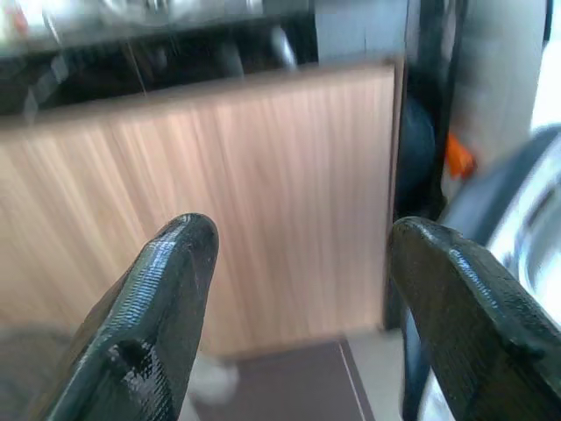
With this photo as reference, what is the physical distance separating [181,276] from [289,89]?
0.532m

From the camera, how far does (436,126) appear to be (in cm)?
63.5

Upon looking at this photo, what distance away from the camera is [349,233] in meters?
0.737

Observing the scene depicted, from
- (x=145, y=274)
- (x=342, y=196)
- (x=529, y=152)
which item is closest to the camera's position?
(x=145, y=274)

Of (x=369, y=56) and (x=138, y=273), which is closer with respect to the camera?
(x=138, y=273)

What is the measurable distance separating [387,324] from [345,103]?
60.4 cm

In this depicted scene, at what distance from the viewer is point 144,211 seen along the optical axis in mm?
620

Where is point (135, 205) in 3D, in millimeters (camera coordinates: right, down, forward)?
(-260, -8, 612)

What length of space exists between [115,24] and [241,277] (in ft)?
1.620

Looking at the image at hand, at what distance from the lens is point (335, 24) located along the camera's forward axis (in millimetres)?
514

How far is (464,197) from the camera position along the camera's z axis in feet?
1.100

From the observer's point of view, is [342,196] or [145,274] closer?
[145,274]

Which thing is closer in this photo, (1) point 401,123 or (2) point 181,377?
(2) point 181,377

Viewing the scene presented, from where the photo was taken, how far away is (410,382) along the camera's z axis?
0.357 m

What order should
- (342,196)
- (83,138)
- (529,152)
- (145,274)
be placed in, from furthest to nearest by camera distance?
(342,196) → (83,138) → (529,152) → (145,274)

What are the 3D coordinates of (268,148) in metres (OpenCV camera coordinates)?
(-0.028, -0.105, 0.604)

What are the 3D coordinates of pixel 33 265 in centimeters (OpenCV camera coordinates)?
(-45.6, 10.0, 63.3)

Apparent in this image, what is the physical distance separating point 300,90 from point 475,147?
33.2 centimetres

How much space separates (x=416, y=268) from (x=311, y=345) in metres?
0.899

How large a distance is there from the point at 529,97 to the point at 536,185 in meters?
0.207

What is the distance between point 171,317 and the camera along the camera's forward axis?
0.209 ft

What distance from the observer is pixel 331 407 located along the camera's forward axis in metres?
0.823

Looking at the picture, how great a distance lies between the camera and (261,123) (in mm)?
580
